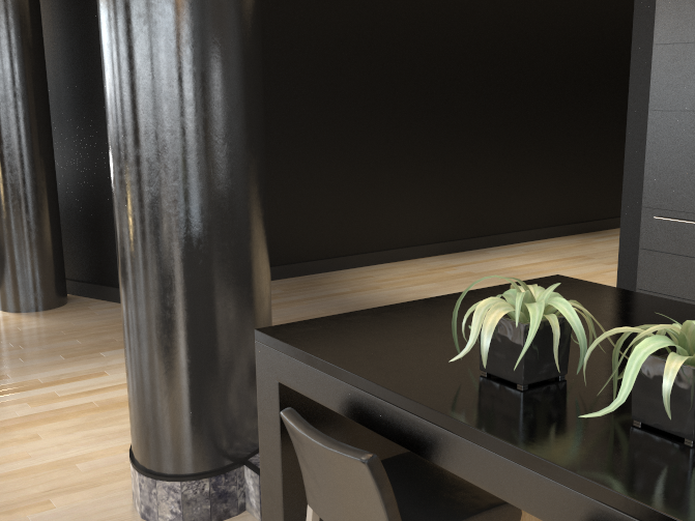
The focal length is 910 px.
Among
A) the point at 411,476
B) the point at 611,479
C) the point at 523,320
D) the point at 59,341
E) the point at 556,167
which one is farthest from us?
the point at 556,167

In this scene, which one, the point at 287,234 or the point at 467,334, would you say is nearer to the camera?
the point at 467,334

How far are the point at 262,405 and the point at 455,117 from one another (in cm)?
685

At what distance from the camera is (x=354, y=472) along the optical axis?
1967mm

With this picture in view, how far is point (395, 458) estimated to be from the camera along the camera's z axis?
243 cm

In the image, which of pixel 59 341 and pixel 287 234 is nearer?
pixel 59 341

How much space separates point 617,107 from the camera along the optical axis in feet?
33.8

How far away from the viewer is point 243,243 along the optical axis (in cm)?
359

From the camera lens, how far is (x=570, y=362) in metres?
2.19

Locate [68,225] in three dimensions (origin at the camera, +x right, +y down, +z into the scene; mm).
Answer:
(-2321, -292, 7565)

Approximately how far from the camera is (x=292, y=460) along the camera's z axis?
2.50 metres

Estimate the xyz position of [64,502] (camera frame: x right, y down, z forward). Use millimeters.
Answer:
(-1209, 1036, 3814)

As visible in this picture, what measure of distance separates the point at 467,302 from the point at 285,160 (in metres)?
5.42

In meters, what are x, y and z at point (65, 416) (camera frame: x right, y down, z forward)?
(-1.52, 0.84, 4.83)

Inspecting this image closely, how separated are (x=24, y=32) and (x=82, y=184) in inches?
49.2

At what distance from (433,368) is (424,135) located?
6856mm

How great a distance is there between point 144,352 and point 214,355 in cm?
27

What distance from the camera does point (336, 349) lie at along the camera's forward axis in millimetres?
2311

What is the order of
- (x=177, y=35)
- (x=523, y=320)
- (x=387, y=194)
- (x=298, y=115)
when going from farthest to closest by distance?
(x=387, y=194) → (x=298, y=115) → (x=177, y=35) → (x=523, y=320)

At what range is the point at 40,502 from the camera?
3.82 metres

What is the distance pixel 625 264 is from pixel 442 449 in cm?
379

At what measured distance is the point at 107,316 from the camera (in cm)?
694

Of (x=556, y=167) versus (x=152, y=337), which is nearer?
(x=152, y=337)
